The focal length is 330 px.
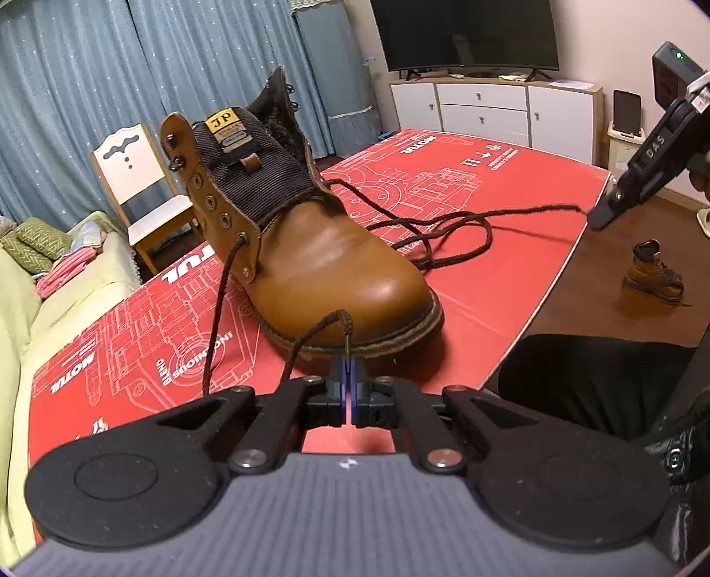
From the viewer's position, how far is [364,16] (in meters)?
1.916

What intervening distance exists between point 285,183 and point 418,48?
215.4cm

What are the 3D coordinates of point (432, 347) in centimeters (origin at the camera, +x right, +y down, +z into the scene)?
(5.9, 4.5, 22.3)

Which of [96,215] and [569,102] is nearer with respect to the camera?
[569,102]

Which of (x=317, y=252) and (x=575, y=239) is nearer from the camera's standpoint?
(x=317, y=252)

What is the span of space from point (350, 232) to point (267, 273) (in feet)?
0.219

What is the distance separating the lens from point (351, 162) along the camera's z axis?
53.7 centimetres

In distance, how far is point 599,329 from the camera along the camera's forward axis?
2.695 ft

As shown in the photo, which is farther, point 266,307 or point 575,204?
point 575,204

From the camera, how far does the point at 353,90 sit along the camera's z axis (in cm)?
229.6

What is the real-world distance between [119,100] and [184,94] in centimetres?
49.2

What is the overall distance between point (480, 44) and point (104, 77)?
2.387 m

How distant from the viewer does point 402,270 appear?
0.204 meters

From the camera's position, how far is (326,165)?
2636 millimetres

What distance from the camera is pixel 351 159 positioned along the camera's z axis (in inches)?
21.72

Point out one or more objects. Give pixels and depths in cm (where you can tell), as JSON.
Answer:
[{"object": "dark brown braided lace", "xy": [444, 231]}, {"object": "dark wooden floor", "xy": [621, 249], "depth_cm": 103.9}, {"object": "brown leather boot", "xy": [329, 266], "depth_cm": 21.8}, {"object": "counter", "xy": [510, 275], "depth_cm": 25.3}]

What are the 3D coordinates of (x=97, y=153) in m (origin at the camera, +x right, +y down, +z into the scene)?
(-1.408, -0.729, 1.361)

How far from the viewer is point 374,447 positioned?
178 millimetres
